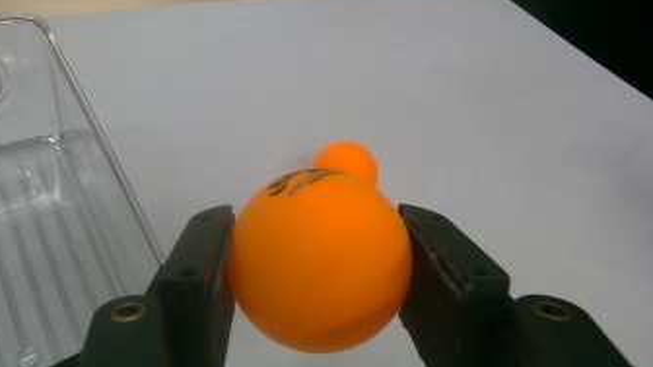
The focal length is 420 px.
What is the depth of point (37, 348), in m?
0.178
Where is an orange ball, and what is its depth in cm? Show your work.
Position in the image: (319, 272)
Edge pixels: (280, 178), (362, 342)
Size in the image = √((362 - 280)² + (342 - 178)²) = 183 px
Physical size ≈ 3.4 cm
Depth = focal length · physical size / size in the image = 420 · 3.4 / 183 = 7.8 cm
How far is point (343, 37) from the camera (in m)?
0.388
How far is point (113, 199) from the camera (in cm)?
23.0
